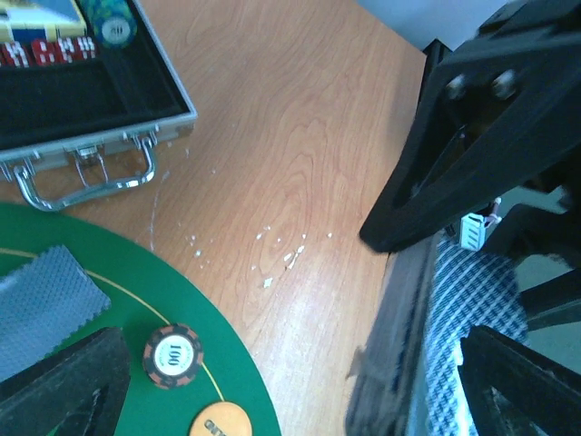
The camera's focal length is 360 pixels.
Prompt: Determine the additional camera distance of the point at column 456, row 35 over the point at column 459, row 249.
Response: 20.4 inches

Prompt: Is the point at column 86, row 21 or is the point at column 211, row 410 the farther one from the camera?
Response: the point at column 86, row 21

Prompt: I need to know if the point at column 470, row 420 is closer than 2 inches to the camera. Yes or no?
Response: no

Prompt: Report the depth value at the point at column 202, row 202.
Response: 13.4 inches

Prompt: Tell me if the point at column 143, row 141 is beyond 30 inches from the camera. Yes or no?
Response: no

